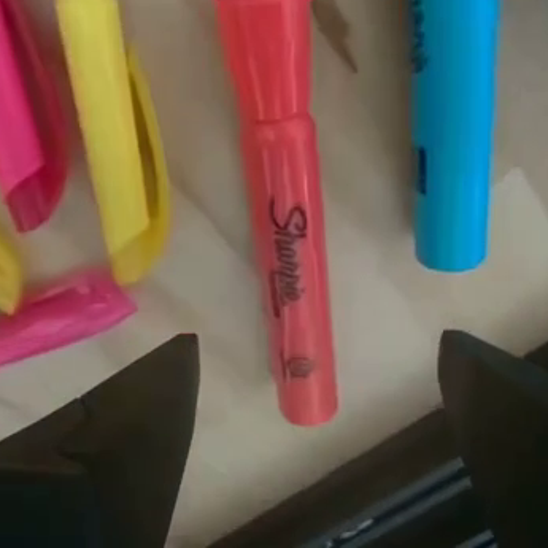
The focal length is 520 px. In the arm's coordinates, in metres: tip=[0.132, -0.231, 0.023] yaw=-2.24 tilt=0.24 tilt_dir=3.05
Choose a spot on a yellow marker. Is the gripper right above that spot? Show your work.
Yellow marker: pixel (111, 121)
Going straight down, the gripper lands at: (304, 292)
Gap right in the image ≈ -0.041 m
Gap up in the image ≈ 0.043 m
Image right, in the arm's axes = (cos(yaw), sin(yaw)) = (cos(-2.24), sin(-2.24)) = (-0.620, -0.784)
Image up, in the arm's axes = (-sin(yaw), cos(yaw)) = (0.784, -0.620)
Move = gap right × image right + gap up × image up = -0.041 × (-0.620, -0.784) + 0.043 × (0.784, -0.620) = (0.059, 0.005) m
Target = tip + move = (0.132, -0.231) + (0.059, 0.005) = (0.191, -0.226) m
Distance to move = √(0.059² + 0.005²) = 0.059 m
Lined up (within 0.02 m)? 0.059 ≥ 0.02, so no
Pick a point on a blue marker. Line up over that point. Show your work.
Blue marker: pixel (453, 121)
Going straight down, the gripper lands at: (304, 292)
Gap right in the image ≈ 0.031 m
Gap up in the image ≈ 0.041 m
Image right, in the arm's axes = (cos(yaw), sin(yaw)) = (cos(-2.24), sin(-2.24)) = (-0.620, -0.784)
Image up, in the arm's axes = (-sin(yaw), cos(yaw)) = (0.784, -0.620)
Move = gap right × image right + gap up × image up = 0.031 × (-0.620, -0.784) + 0.041 × (0.784, -0.620) = (0.013, -0.050) m
Target = tip + move = (0.132, -0.231) + (0.013, -0.050) = (0.145, -0.281) m
Distance to move = √(0.013² + (-0.050)²) = 0.052 m
Already lined up (within 0.02 m)? 0.052 ≥ 0.02, so no
